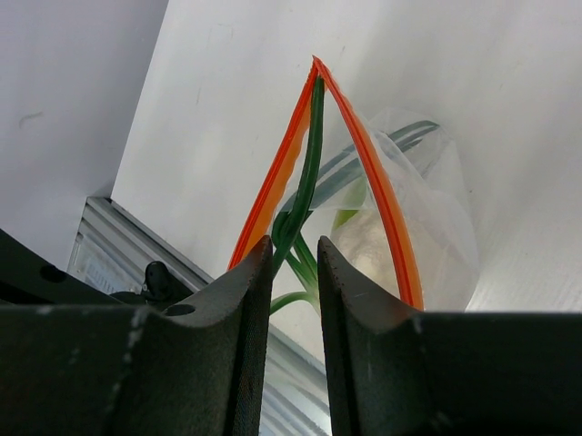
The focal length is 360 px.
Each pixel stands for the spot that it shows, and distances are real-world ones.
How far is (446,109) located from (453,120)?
0.01 metres

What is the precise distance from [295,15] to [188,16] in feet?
0.64

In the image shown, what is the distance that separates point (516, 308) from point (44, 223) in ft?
2.19

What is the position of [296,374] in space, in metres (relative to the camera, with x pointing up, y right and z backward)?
(-0.195, 0.002, -0.415)

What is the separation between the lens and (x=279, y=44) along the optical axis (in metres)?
0.43

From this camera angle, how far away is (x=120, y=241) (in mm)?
580

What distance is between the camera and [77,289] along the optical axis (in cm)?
14.6

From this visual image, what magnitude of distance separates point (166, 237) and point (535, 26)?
0.50 m

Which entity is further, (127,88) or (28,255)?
(127,88)

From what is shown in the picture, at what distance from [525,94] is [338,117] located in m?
0.17

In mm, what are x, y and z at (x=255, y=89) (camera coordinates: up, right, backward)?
(155, -49, -449)

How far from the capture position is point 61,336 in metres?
0.04

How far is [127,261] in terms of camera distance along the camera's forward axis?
0.57 m

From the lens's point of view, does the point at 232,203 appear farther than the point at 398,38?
Yes

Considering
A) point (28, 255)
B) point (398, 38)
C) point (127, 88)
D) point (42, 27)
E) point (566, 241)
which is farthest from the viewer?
point (127, 88)

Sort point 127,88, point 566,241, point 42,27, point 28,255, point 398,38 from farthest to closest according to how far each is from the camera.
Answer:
point 127,88 → point 42,27 → point 398,38 → point 566,241 → point 28,255

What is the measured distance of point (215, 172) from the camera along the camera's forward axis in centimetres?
48.2

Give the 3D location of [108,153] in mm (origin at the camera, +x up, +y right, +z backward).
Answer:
(96, -315, -594)

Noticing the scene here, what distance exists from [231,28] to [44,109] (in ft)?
0.95

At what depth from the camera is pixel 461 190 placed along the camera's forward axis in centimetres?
32.4

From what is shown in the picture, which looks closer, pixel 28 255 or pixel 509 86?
pixel 28 255

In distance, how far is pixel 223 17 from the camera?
1.602 ft

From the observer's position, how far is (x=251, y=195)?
1.469 ft
